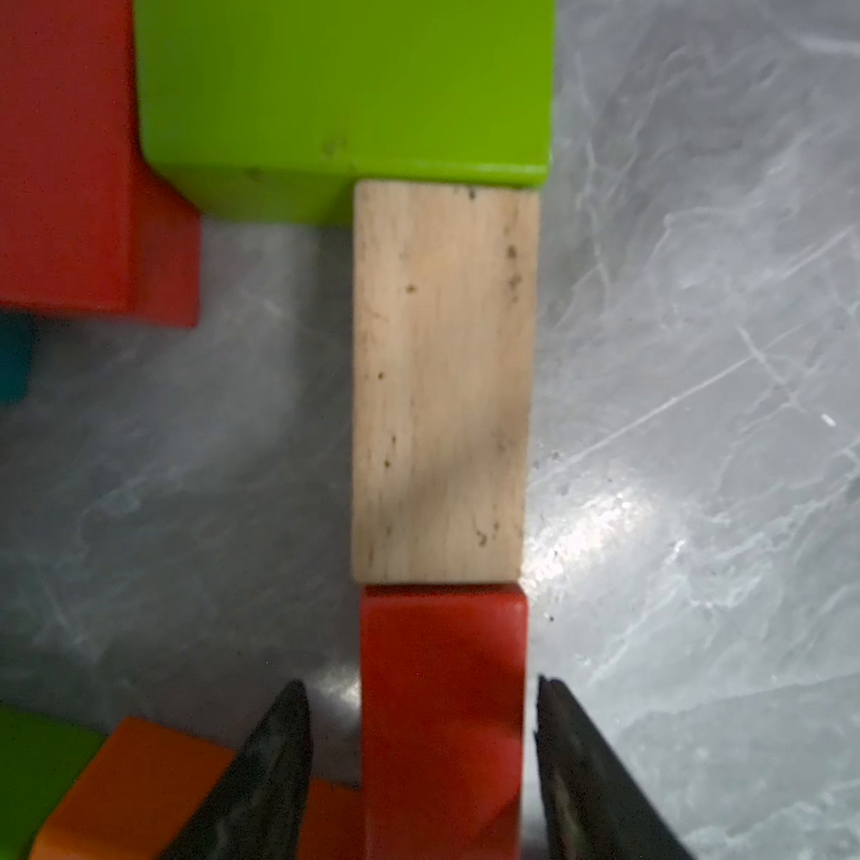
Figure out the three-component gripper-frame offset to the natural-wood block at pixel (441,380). 0.0 inches to the right, then 2.4 inches up, then 0.4 inches forward.
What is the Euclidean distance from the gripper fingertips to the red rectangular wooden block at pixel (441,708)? Approximately 0.6 inches.
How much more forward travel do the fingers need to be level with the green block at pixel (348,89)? Approximately 0.9 inches.
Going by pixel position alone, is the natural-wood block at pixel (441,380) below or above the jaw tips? Above.
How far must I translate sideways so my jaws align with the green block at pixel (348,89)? 0.5 inches to the left.
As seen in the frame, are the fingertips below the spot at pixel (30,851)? No.
